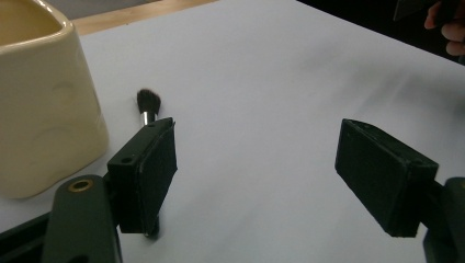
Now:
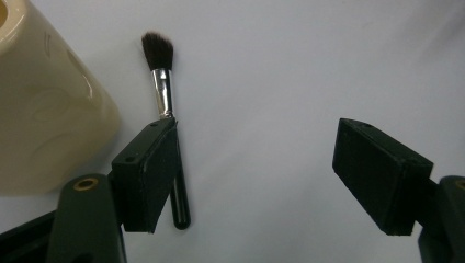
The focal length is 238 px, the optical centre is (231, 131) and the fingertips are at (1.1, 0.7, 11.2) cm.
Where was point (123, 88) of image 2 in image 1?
[115, 127]
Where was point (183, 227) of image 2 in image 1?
[154, 238]
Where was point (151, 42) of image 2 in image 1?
[144, 94]
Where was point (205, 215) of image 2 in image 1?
[181, 226]
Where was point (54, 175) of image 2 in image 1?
[40, 175]
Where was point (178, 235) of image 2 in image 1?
[145, 245]
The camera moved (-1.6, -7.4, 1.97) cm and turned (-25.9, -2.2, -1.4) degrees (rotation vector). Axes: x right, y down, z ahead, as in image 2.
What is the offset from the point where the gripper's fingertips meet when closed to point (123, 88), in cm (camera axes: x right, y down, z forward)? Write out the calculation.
Match in image 1: (115, 127)
Lens distortion: small
Corrected for the turn = (115, 127) rotated by (25.9, 2.2, 1.4) degrees = (114, 8)
Disparity in y = 8 - 88 = -80 px
Pixels from centre = 8 - 131 = -123 px
Depth = (focal length * move down - pixels from centre * move ahead) / disparity = (238 * (-7.4) - (-123) * 1.97) / (-80) = (-1761.2 - (-242.31)) / (-80) = -1518.89 / (-80) = 19.0 cm
Right of the camera = (x - centre x) * depth / focal length = (123 - 231) * 19.0 / 238 = -8.6 cm
Down from the camera = (y - centre y) * depth / focal length = (88 - 131) * 19.0 / 238 = -3.4 cm
From the fingertips = (right, down, depth) - fingertips = (-8.6, -3.4, 19.0) - (1.1, 0.7, 11.2) = (-9.7, -4.1, 7.8) cm
Would the fingertips close on that exact spot? no
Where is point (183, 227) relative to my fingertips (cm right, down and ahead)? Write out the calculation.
Match in image 1: (154, 238)
Lens distortion: small
Corrected for the turn = (154, 238) rotated by (25.9, 2.2, 1.4) degrees = (169, 122)
Disparity in y = 122 - 227 = -105 px
Pixels from centre = 122 - 131 = -9 px
Depth = (focal length * move down - pixels from centre * move ahead) / disparity = (238 * (-7.4) - (-9) * 1.97) / (-105) = (-1761.2 - (-17.73)) / (-105) = -1743.47 / (-105) = 16.6 cm
Right of the camera = (x - centre x) * depth / focal length = (183 - 231) * 16.6 / 238 = -3.3 cm
Down from the camera = (y - centre y) * depth / focal length = (227 - 131) * 16.6 / 238 = 6.7 cm
From the fingertips = (right, down, depth) - fingertips = (-3.3, 6.7, 16.6) - (1.1, 0.7, 11.2) = (-4.4, 6.0, 5.4) cm
Would the fingertips close on that exact spot? no
